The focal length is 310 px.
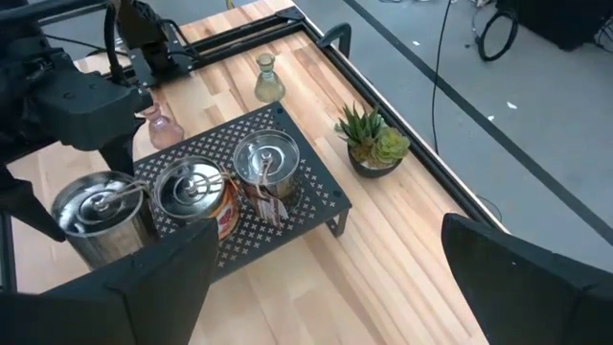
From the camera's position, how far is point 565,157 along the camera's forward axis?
1661mm

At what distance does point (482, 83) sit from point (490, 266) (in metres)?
2.255

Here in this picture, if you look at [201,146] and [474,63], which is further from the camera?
[474,63]

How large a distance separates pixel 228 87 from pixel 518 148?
1.685m

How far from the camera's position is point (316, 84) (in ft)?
2.380

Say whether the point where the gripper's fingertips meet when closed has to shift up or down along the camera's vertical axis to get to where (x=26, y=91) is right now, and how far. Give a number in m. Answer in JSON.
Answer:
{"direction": "up", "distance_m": 0.077}

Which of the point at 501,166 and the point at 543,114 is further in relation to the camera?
the point at 543,114

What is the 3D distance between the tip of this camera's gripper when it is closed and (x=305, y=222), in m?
0.302

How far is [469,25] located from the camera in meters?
2.276

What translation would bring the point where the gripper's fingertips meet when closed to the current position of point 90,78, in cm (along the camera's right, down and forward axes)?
(-17.1, -9.1, 12.2)

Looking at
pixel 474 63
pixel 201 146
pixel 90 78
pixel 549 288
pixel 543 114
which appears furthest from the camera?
pixel 474 63

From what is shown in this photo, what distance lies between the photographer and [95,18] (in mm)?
2400

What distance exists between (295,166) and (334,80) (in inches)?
17.55

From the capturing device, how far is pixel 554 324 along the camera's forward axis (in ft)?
0.209

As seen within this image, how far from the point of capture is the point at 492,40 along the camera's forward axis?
2.147 meters

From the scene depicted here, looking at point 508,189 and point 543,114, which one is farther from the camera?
point 543,114

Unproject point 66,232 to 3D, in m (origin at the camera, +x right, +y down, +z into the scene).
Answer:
(-0.210, 0.052, 0.272)

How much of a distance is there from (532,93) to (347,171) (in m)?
1.923

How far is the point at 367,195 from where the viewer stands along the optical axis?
579 mm

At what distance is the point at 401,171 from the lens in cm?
60.5

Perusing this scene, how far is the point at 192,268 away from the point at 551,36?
2865 millimetres

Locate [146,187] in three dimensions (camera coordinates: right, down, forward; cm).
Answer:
(-15.8, 1.4, 30.9)

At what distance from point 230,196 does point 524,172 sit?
1793mm

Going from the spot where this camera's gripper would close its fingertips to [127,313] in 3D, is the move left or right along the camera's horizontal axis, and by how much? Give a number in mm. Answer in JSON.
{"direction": "left", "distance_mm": 45}

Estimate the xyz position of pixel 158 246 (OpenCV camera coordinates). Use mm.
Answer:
(-37, 19, 79)

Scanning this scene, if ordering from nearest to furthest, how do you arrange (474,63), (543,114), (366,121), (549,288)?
(549,288)
(366,121)
(543,114)
(474,63)

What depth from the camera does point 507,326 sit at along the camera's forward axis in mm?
77
